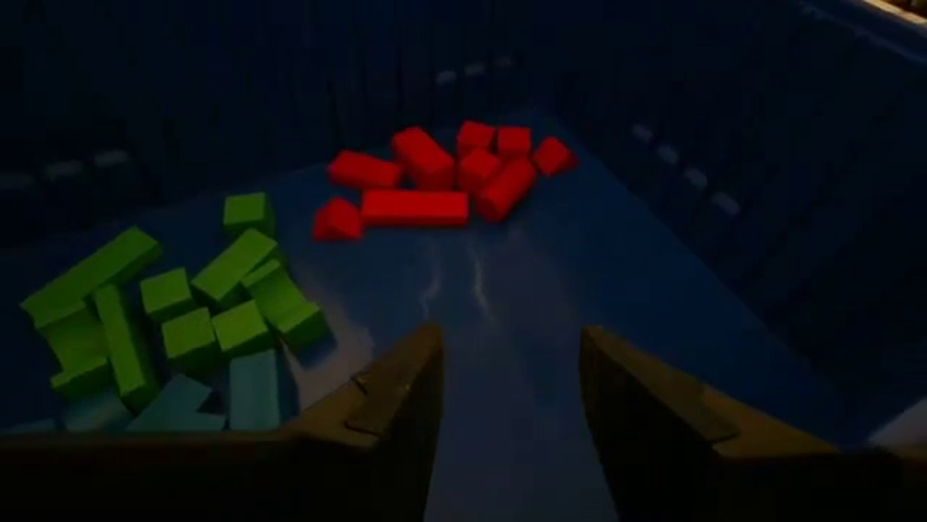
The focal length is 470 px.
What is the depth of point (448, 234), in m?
0.407
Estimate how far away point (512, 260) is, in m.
0.391
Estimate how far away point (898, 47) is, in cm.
23.4
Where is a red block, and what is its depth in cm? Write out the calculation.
Position in the image: (391, 208)
Edge pixels: (361, 208), (468, 208)
Span in the image = 468 - 361 = 107 px
Actual span ≈ 9.2 cm
Depth = focal length × actual span / span in the image = 470 × 9.2 / 107 = 40.4 cm
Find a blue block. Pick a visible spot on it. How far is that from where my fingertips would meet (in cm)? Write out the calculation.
Where the fingertips would meet: pixel (505, 341), depth ≈ 10.9 cm
Blue block: pixel (252, 370), depth ≈ 29.3 cm
Forward = object depth - fingertip depth = 29.3 - 10.9 = 18.4 cm
Right of the fingertips ≈ -14.0 cm
Down from the fingertips ≈ 5.0 cm
Distance = √(forward² + right² + down²) = √(18.4² + (-14.0)² + 5.0²) = 23.7 cm
